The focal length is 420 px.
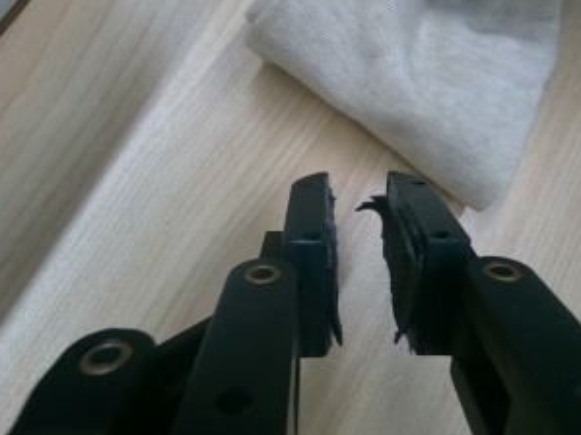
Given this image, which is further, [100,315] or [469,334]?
[100,315]

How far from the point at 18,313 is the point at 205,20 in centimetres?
10.0

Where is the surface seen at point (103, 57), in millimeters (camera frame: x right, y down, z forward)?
(-55, -48, 130)

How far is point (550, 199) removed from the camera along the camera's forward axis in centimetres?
13.7

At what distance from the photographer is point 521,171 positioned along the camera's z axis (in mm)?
138

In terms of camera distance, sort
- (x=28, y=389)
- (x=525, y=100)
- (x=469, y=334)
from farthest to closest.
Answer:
(x=525, y=100)
(x=28, y=389)
(x=469, y=334)

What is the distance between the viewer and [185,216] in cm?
12.6

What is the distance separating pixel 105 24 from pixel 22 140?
4.2cm

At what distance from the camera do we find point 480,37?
0.463 ft

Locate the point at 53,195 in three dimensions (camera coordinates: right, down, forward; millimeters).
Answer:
(-65, -6, 123)

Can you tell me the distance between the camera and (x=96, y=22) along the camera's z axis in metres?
0.132

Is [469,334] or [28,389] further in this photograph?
[28,389]

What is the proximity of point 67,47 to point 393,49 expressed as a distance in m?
0.097

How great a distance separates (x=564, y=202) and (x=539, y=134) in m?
0.025

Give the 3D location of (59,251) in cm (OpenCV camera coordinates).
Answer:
(-6.3, 0.9, 12.1)

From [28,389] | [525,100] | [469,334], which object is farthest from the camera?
[525,100]

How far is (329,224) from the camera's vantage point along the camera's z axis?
89 mm

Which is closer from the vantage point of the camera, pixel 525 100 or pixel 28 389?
pixel 28 389

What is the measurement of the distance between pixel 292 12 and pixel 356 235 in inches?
2.64

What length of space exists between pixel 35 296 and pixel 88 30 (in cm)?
7.9

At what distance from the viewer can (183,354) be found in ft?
0.240

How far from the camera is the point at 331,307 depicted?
87 mm

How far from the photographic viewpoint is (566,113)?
143mm
